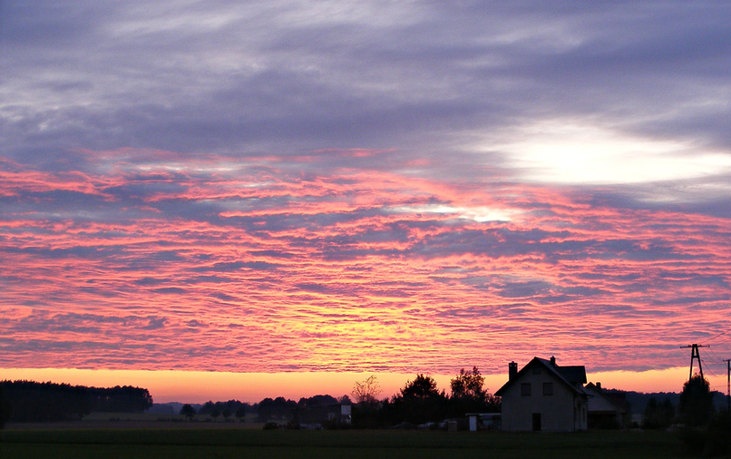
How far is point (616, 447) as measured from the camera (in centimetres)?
3866

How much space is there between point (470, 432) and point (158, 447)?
37.3 m

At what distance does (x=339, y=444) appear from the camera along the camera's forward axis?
43.2 metres

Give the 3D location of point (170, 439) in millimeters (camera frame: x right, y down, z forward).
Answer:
(-14143, 15193, 51719)

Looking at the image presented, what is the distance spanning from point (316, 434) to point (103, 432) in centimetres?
2609

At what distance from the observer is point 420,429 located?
79000 mm

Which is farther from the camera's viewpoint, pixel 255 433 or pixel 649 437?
pixel 255 433

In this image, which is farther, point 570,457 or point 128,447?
point 128,447

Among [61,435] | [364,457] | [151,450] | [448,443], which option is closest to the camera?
[364,457]

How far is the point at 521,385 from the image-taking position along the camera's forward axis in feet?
240

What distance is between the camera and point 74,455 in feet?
108

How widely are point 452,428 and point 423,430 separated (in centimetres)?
411

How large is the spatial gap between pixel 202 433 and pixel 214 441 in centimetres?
2180

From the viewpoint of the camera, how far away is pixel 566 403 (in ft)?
232

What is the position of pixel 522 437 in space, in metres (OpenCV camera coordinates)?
(11.94, 15.79, 54.22)

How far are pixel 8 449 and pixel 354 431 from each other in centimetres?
4205

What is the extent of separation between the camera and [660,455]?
32000 mm

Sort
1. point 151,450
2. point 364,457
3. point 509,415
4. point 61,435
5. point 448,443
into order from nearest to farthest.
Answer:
point 364,457, point 151,450, point 448,443, point 61,435, point 509,415

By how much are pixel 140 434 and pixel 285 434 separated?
46.1 feet

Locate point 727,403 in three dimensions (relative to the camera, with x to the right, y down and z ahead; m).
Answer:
(20.72, 9.93, 40.88)

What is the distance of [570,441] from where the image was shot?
46469mm

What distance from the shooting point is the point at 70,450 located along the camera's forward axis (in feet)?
124
